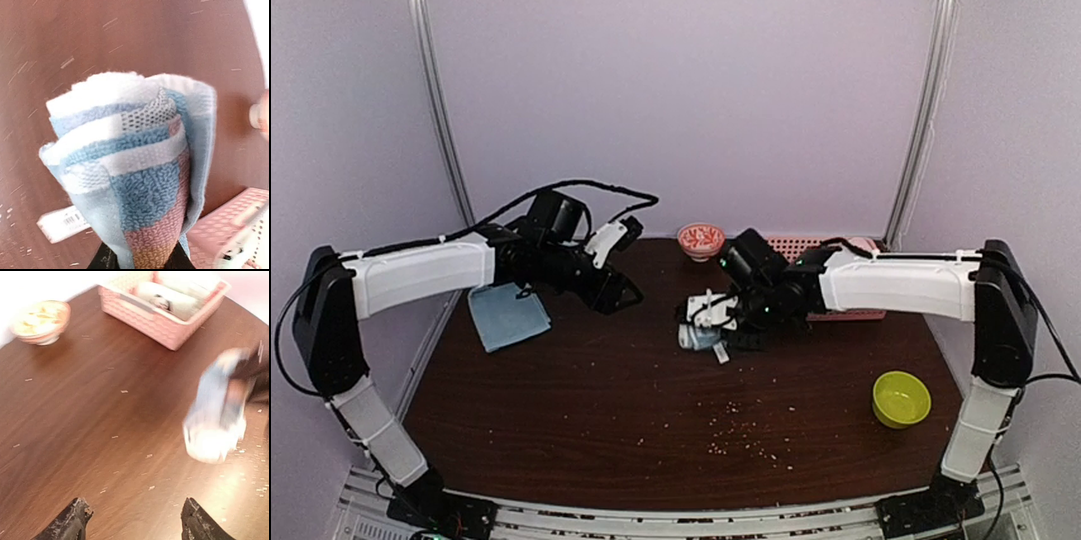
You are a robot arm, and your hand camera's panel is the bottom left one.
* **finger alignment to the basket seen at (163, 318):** 5.2 centimeters right, 11.0 centimeters up.
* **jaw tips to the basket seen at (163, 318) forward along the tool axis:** 27.6 centimeters.
